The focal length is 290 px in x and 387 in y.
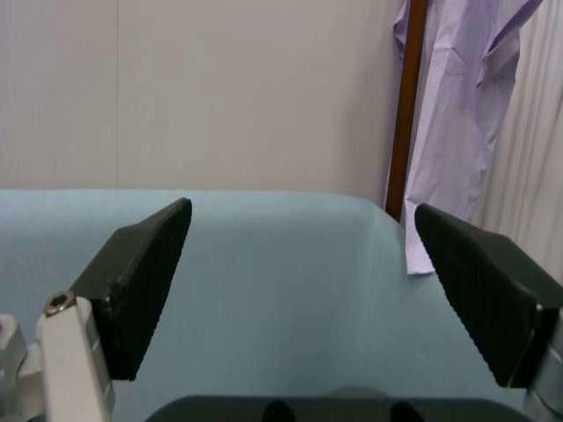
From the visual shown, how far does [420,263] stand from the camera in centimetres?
64.3

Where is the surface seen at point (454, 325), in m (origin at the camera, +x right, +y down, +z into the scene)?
(0.362, 0.174, 0.587)

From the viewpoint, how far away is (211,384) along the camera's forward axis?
1.836 ft

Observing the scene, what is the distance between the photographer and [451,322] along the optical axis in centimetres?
59.1

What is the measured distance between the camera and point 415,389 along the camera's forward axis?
657 millimetres

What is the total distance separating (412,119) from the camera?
0.79m

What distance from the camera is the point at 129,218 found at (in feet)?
1.51

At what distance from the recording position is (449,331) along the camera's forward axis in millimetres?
594

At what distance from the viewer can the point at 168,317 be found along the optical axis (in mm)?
491

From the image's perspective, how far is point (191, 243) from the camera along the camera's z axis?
506 millimetres

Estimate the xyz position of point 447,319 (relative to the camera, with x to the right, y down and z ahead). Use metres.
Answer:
(0.354, 0.167, 0.597)
